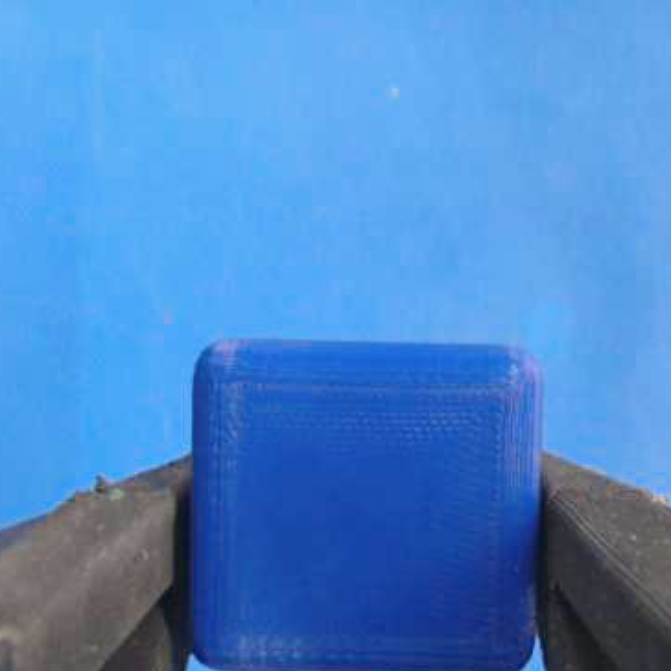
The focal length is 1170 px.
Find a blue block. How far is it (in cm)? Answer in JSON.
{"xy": [365, 507], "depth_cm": 13.2}
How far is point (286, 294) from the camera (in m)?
0.27
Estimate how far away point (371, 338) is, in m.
0.27
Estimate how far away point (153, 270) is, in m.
0.27
